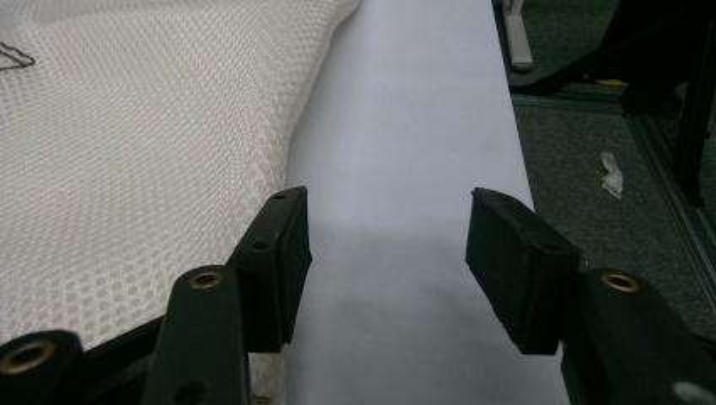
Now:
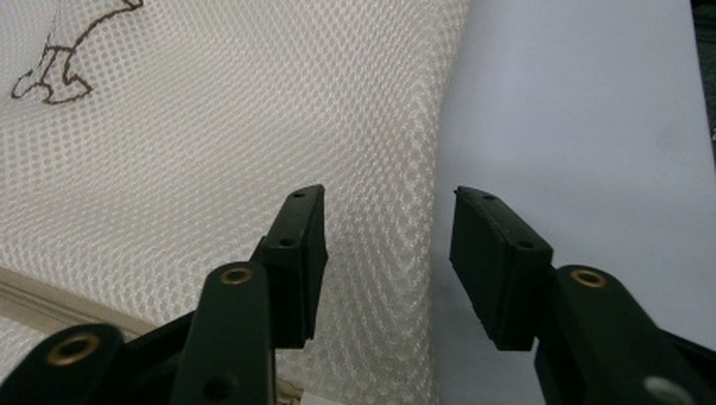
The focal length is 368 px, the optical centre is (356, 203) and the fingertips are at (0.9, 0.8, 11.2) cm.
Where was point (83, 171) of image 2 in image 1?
out of view
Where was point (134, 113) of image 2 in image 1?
[12, 156]
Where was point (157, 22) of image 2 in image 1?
[48, 78]
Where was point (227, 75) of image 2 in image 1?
[111, 118]
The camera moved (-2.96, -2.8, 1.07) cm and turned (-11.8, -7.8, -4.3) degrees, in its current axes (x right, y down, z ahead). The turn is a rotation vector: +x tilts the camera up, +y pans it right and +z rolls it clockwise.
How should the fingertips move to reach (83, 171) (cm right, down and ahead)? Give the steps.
Same point in image 1: out of view, so can't triangulate
Depth ≈ 16.1 cm
Right of the camera ≈ -12.1 cm
Down from the camera ≈ -1.4 cm
Offset = (right, down, depth) - fingertips = (-12.1, -1.4, 16.1) - (0.9, 0.8, 11.2) = (-13.0, -2.2, 4.9) cm
Between the fingers? no
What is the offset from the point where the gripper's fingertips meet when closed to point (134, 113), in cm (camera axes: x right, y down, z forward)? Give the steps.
Same point in image 1: (12, 156)
Lens distortion: small
Without the rotation = (12, 156) rotated by (11.8, 7.8, 4.3) degrees = (88, 62)
Shift in y = 62 - 113 = -51 px
Pixels from centre = 62 - 203 = -141 px
Depth = (focal length × move down - pixels from centre × move ahead) / shift = (368 × (-2.8) - (-141) × 1.07) / (-51) = (-1030.4 - (-150.87)) / (-51) = -879.53 / (-51) = 17.2 cm
Right of the camera = (x - centre x) × depth / focal length = (134 - 356) × 17.2 / 368 = -10.4 cm
Down from the camera = (y - centre y) × depth / focal length = (113 - 203) × 17.2 / 368 = -4.2 cm
Offset = (right, down, depth) - fingertips = (-10.4, -4.2, 17.2) - (0.9, 0.8, 11.2) = (-11.3, -5.0, 6.0) cm
Between the fingers? no
